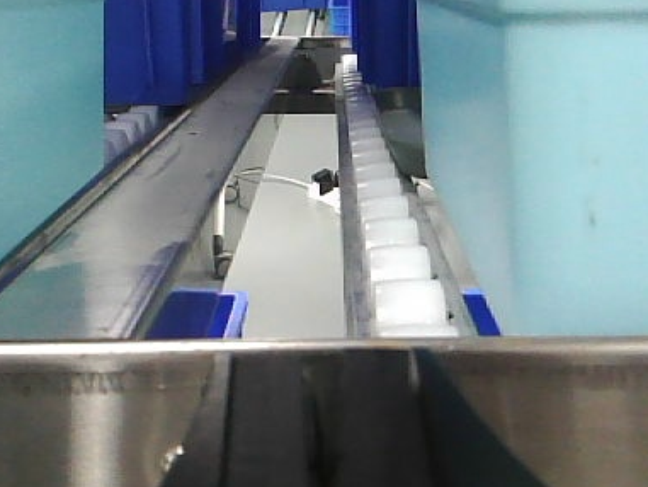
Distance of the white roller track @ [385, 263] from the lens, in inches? 12.9 inches
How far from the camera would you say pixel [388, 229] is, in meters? 0.361 meters
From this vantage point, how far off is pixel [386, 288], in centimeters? 30.5 centimeters
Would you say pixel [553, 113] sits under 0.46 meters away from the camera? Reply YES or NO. YES
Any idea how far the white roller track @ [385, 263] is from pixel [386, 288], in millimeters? 24 millimeters
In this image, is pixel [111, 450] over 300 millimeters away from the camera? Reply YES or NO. NO
